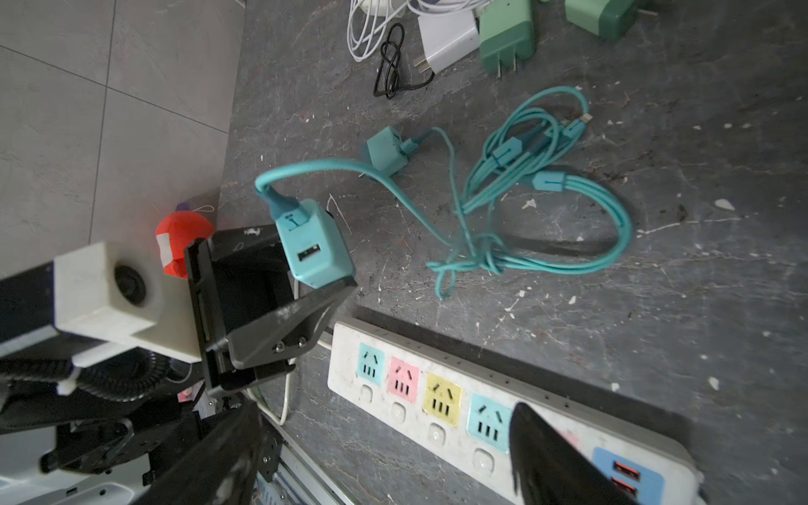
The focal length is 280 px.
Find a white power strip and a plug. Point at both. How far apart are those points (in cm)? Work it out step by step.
White power strip: pixel (447, 402), depth ≈ 24.8 cm
Plug: pixel (506, 18), depth ≈ 23.6 cm
Difference across the image ≈ 31.1 cm
Depth difference = 24.8 − 23.6 = 1.2 cm
Total distance = √(difference across the image² + depth difference²) = √(31.1² + 1.2²) = 31.1 cm
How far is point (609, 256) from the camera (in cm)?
20.5
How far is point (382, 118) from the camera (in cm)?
34.4
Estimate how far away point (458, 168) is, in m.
0.284
